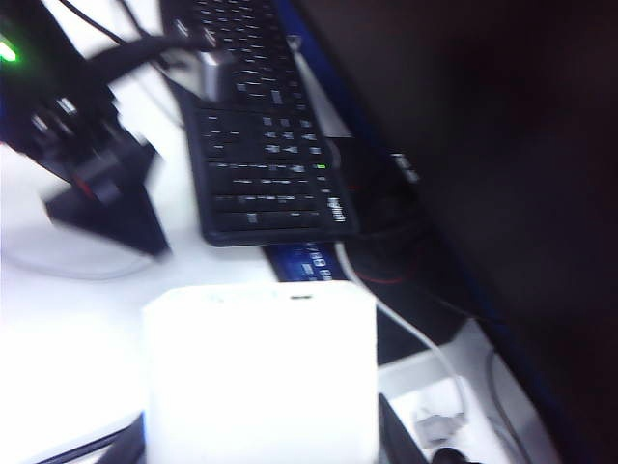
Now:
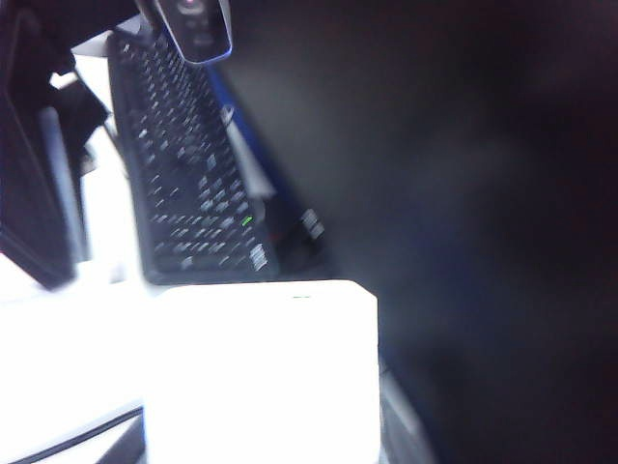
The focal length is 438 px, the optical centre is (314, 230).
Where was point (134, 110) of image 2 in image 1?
[186, 40]
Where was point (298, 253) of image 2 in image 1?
[383, 207]
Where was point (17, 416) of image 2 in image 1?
[58, 403]
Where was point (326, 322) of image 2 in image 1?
moved
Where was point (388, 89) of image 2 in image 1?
out of view
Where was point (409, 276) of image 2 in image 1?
[552, 240]
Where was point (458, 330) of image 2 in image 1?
out of view
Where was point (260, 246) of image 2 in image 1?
[335, 200]
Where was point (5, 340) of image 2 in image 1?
[44, 313]
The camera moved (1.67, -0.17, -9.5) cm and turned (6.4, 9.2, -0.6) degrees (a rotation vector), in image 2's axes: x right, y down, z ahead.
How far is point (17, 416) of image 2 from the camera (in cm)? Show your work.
Match in image 1: (58, 403)
Lens distortion: small
Corrected for the turn = (58, 403) rotated by (-6.4, -9.2, 0.6) degrees = (-69, 485)
Shift in x = -69 - 17 = -86 px
Pixels from centre = -69 - 314 = -383 px
Depth = (focal length * move right - pixels from centre * move ahead) / shift = (438 * 1.67 - (-383) * (-9.5)) / (-86) = (731.46 - 3638.5) / (-86) = -2907.04 / (-86) = 33.8 cm
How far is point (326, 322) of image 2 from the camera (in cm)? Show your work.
Match in image 1: it moved, so can't triangulate
Depth by eye ~ 8.3 cm
